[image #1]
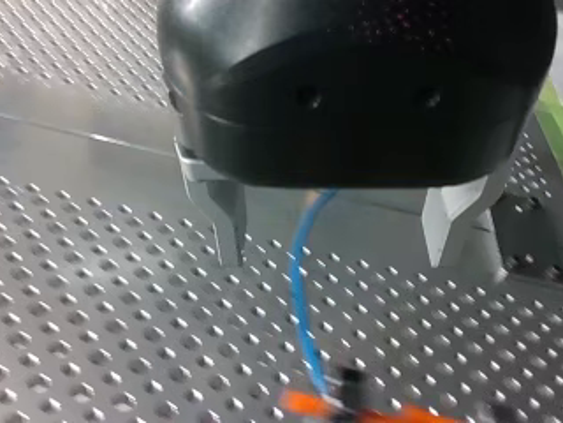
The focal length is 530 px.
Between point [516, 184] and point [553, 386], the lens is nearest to point [553, 386].
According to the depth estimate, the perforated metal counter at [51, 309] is 0.28 m from the camera.
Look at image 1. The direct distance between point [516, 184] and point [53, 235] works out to 0.37 m.
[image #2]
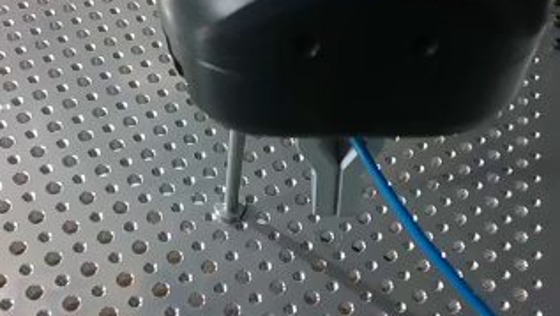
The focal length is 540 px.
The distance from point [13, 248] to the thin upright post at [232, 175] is 0.13 m.
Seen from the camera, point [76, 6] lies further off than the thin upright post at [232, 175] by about 0.11 m.
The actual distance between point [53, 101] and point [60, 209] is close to 0.08 m.
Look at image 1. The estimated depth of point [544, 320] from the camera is 0.34 m.
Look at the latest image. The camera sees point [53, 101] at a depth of 0.35 m.
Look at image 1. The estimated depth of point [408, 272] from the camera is 0.35 m.
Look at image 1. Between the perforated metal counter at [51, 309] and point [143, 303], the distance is 0.05 m.
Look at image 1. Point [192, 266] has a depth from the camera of 0.32 m.
